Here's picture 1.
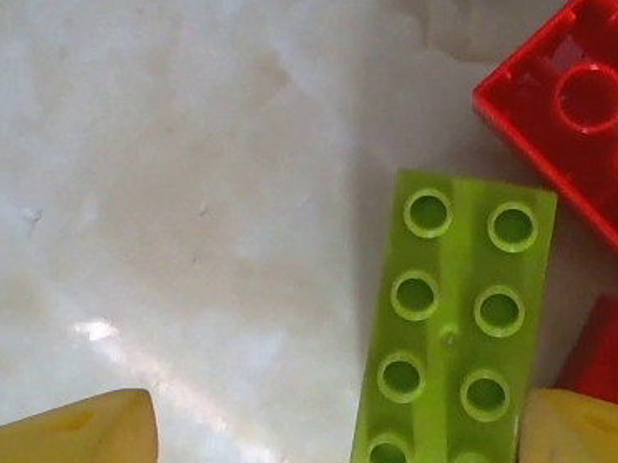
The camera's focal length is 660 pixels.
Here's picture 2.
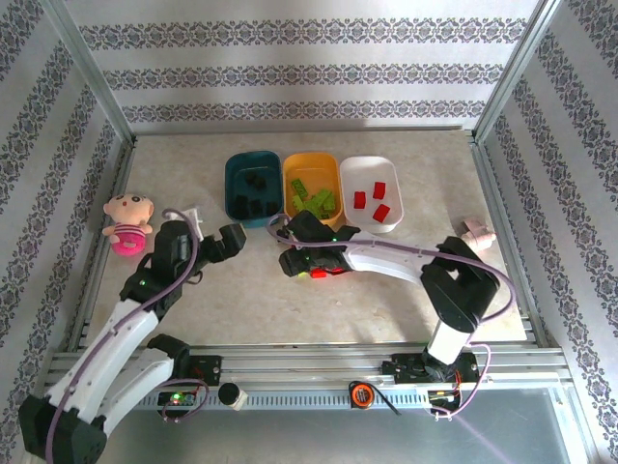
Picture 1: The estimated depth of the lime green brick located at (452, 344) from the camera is 5.0 inches.
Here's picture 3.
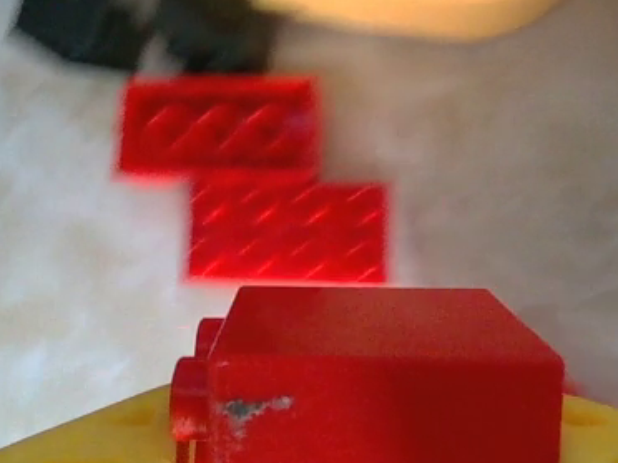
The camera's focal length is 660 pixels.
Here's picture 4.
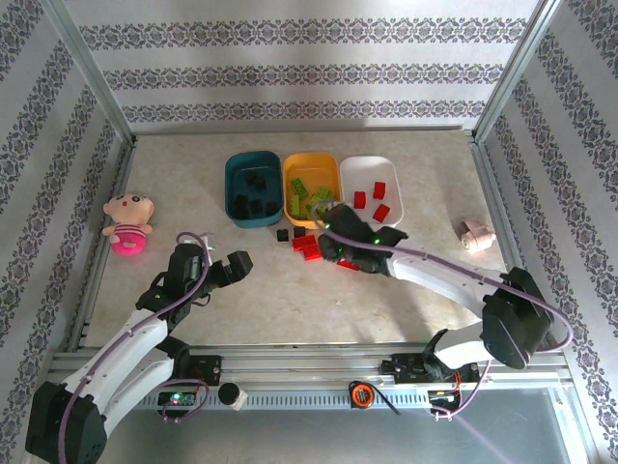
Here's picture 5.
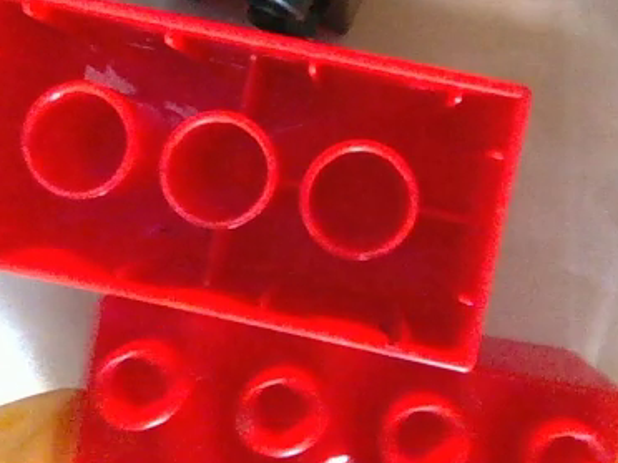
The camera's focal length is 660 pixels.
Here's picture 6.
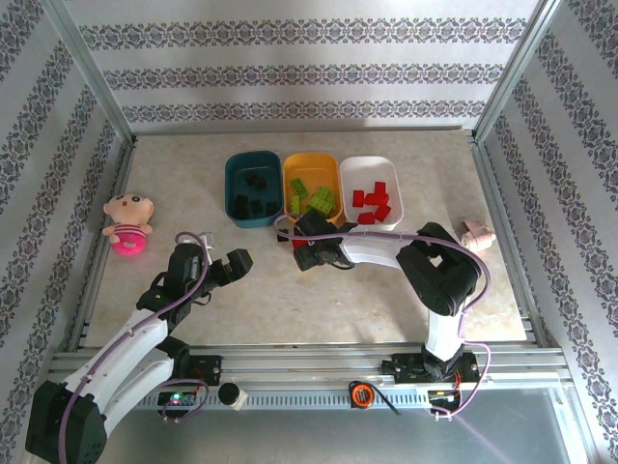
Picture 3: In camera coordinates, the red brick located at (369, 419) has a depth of 2.6 inches.
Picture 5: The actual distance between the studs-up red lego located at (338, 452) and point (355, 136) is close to 1.5 inches.
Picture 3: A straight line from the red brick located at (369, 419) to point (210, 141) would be 5.9 inches long.
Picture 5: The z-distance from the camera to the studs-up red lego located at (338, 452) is 3.1 inches.
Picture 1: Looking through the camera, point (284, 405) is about 6.2 inches away.
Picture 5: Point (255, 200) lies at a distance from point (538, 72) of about 1.8 inches.
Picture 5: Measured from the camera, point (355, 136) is 3.1 inches away.
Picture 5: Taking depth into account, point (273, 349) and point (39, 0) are 1.8 inches apart.
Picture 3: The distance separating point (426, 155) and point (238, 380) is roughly 6.3 inches.
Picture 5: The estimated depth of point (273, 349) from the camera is 3.0 inches.
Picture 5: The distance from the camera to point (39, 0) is 2.8 inches.
